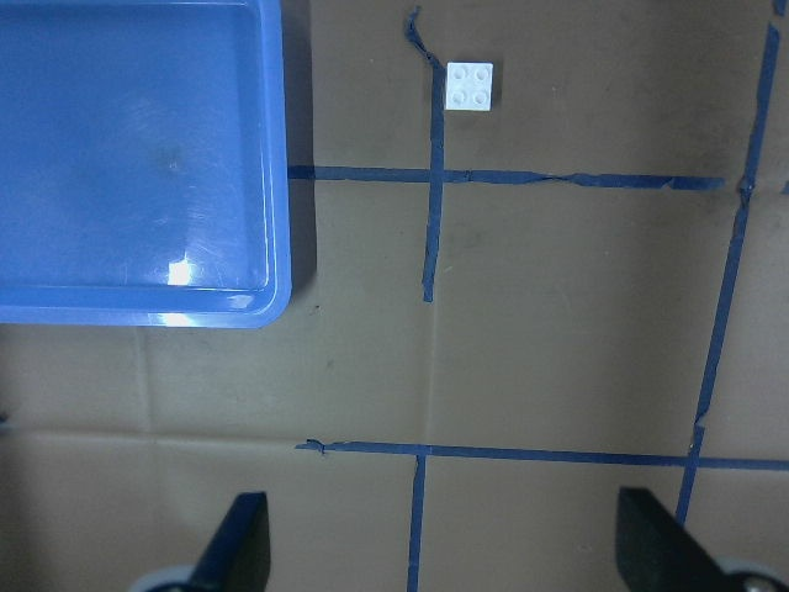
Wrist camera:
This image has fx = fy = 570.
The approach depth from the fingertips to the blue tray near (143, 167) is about 30.8 cm.
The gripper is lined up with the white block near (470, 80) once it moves 3.9 cm to the right and 18.2 cm up.
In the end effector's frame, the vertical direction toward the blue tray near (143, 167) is up.
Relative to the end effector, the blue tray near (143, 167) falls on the left.
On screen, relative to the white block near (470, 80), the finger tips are lower.
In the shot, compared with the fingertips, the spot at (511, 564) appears lower.
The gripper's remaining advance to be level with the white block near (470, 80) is 26.9 cm.
